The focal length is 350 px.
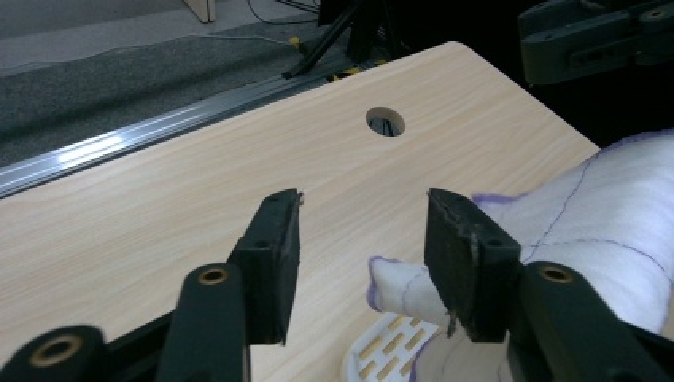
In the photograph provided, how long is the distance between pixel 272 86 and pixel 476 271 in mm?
1353

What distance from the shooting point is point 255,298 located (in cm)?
7.4

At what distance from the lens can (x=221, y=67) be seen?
134.6 centimetres

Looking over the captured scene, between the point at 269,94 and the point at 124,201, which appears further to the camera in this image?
the point at 269,94

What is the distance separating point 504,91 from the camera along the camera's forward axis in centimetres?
50.1

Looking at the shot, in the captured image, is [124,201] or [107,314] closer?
[107,314]

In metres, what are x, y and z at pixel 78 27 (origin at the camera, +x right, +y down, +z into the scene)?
(-0.984, -0.622, 1.303)

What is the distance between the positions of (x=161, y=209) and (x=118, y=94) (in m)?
1.11

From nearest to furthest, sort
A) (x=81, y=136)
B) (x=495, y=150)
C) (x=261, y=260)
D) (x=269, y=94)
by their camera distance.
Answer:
(x=261, y=260), (x=495, y=150), (x=81, y=136), (x=269, y=94)

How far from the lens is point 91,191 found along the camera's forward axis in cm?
28.6

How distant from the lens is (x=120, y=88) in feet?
3.87

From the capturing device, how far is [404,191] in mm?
355

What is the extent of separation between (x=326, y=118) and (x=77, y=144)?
0.98m

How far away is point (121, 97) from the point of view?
45.64 inches

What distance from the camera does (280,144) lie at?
1.172 feet

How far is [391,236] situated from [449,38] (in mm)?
1087

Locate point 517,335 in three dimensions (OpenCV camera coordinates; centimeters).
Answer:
(3.7, 2.9, 7.0)
